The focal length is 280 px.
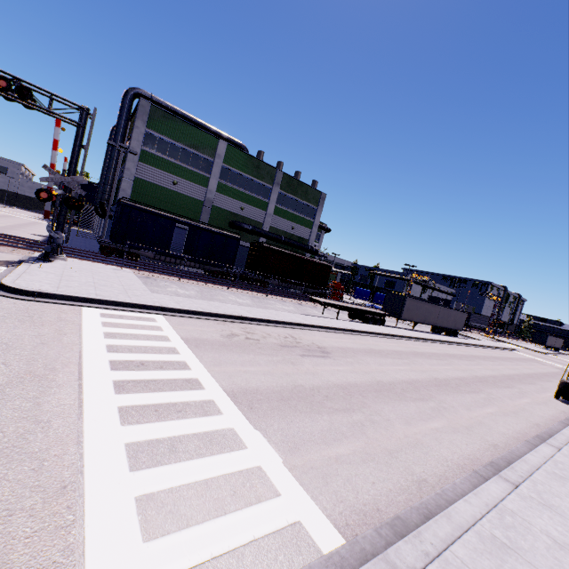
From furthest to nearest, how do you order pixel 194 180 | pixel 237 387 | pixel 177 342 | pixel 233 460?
pixel 194 180
pixel 177 342
pixel 237 387
pixel 233 460

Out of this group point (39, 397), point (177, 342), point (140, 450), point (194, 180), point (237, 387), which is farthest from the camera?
point (194, 180)

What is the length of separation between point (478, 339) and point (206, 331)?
47180mm

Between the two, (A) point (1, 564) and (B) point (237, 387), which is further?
(B) point (237, 387)

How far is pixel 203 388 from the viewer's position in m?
6.73

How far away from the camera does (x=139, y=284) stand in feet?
53.4

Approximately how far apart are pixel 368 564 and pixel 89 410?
186 inches

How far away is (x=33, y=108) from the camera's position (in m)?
15.7

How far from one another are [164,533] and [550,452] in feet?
31.3

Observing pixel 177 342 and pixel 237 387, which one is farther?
pixel 177 342

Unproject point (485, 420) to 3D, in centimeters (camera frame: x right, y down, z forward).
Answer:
(679, 457, 959)

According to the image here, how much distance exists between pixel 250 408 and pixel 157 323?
242 inches

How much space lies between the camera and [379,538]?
3777mm

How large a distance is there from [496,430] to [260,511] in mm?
8726

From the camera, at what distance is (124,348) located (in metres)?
7.80

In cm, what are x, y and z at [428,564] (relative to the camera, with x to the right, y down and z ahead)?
(171, 330, 336)

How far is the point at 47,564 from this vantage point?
2.65 meters

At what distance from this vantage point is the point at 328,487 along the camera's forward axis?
15.0 ft

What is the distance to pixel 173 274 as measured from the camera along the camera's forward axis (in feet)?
81.8

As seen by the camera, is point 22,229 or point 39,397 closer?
point 39,397

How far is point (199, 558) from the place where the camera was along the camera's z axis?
3.03 metres

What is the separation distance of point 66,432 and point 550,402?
67.1ft

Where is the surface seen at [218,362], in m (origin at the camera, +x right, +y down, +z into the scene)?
(-1.99, 2.33, 8.53)
